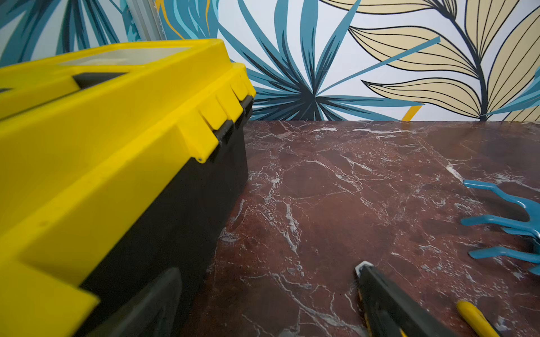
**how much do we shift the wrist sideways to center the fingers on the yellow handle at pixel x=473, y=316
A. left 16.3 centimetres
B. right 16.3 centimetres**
B

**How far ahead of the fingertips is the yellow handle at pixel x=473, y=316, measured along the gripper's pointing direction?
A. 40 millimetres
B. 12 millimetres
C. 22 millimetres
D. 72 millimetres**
C

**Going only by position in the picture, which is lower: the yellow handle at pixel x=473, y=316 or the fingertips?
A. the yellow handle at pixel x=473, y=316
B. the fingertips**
A

